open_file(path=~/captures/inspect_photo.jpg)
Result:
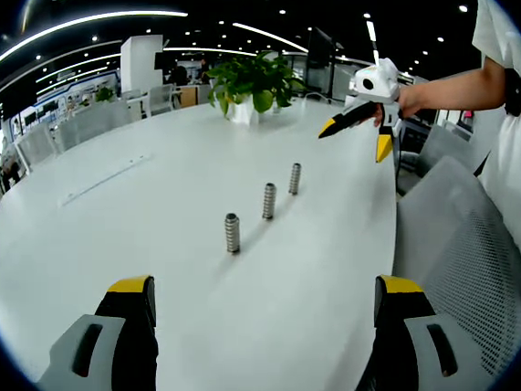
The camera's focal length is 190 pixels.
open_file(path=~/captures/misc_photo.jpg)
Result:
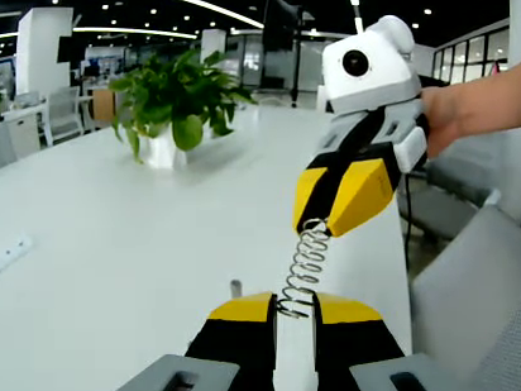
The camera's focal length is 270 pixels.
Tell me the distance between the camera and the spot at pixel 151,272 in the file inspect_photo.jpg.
about 192 mm
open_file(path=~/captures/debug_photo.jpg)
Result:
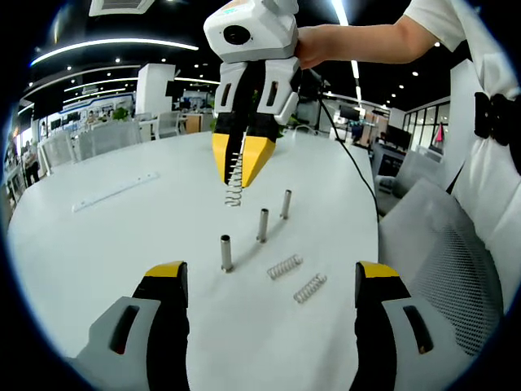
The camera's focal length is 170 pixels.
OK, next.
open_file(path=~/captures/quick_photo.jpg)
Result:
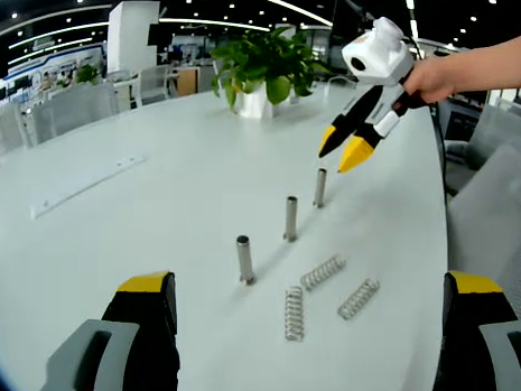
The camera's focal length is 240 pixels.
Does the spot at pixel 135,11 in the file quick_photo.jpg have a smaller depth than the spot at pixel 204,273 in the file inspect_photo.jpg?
no
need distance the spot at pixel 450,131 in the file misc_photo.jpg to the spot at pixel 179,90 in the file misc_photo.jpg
about 531 mm
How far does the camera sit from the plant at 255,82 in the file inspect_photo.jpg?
about 582 mm
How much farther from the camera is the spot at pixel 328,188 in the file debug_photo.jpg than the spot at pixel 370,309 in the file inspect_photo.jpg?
334 mm
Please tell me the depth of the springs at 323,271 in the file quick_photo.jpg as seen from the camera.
about 234 mm
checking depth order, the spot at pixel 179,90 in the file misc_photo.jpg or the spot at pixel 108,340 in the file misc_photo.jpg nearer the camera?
the spot at pixel 108,340 in the file misc_photo.jpg
